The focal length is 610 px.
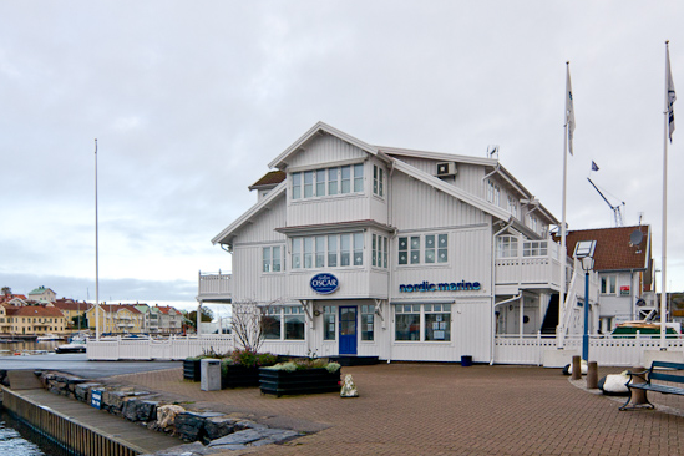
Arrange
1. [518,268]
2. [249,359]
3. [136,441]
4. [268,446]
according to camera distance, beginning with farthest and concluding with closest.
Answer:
[518,268] → [249,359] → [136,441] → [268,446]

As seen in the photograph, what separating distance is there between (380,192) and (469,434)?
1686 cm

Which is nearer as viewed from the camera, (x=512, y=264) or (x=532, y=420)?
(x=532, y=420)

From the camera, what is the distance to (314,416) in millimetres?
11585

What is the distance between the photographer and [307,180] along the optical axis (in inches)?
1037

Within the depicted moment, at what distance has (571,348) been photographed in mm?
21521

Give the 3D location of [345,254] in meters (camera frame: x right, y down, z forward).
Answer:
(0.16, 1.12, 25.28)

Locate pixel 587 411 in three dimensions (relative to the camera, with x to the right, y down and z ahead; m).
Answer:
(4.55, 3.41, 11.32)

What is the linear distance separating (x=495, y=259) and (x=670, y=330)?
948 cm

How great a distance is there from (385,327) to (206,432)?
579 inches

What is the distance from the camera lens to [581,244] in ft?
136

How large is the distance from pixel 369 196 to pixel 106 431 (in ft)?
46.2

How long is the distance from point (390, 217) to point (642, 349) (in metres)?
10.9

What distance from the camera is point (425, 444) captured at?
29.1 feet

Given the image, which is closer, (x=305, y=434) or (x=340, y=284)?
(x=305, y=434)

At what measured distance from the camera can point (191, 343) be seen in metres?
29.3

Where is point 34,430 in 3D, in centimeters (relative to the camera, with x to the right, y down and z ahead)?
(-941, 619, 1855)

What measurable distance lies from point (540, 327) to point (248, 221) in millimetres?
14505

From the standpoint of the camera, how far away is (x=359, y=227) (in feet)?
80.9

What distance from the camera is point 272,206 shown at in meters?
29.1

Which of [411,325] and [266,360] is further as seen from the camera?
[411,325]

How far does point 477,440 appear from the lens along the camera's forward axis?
355 inches

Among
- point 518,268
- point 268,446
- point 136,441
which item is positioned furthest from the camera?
point 518,268
